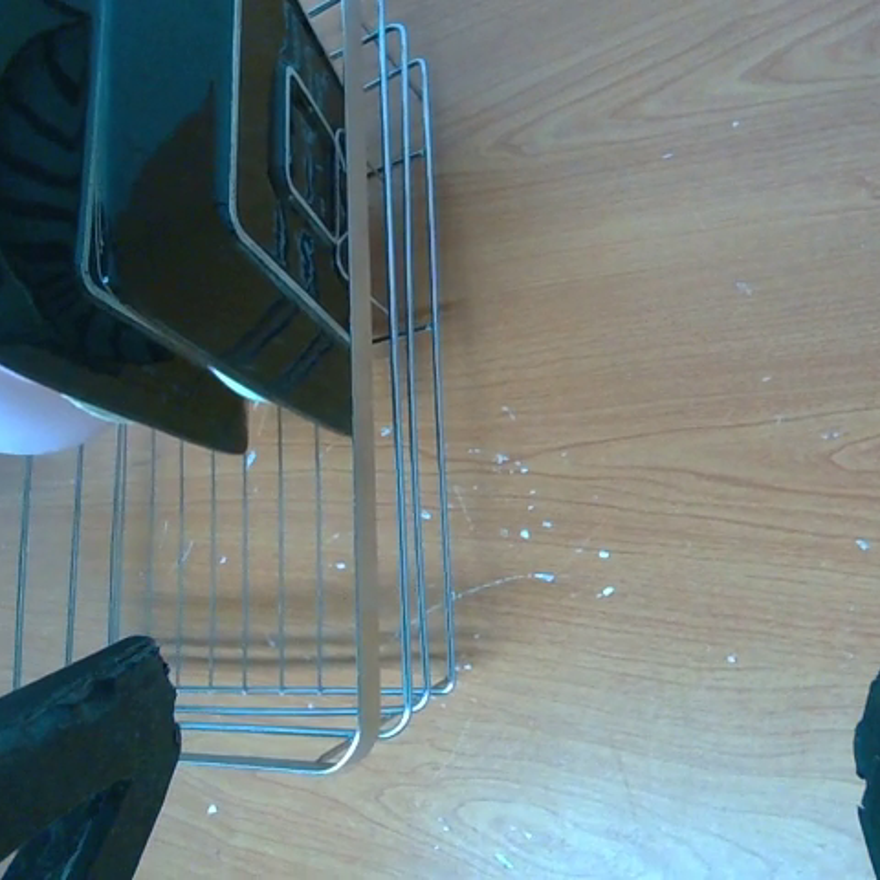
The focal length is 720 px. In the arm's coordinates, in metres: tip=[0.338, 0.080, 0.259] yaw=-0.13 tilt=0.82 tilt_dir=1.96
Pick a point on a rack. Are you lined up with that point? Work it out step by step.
Rack: at (286, 572)
Going straight down, the gripper lands at: (797, 611)
Offset right in the image ≈ -0.302 m
Offset up in the image ≈ 0.019 m
Image right, in the arm's axes = (cos(yaw), sin(yaw)) = (cos(-0.13), sin(-0.13)) = (0.992, -0.130)
Image up, in the arm's axes = (-sin(yaw), cos(yaw)) = (0.130, 0.992)
Move = offset right × image right + offset up × image up = -0.302 × (0.992, -0.130) + 0.019 × (0.130, 0.992) = (-0.297, 0.058) m
New position = tip + move = (0.338, 0.080) + (-0.297, 0.058) = (0.041, 0.138) m
Length of the move = √((-0.297)² + 0.058²) = 0.303 m
Lined up (within 0.02 m)? 0.303 ≥ 0.02, so no
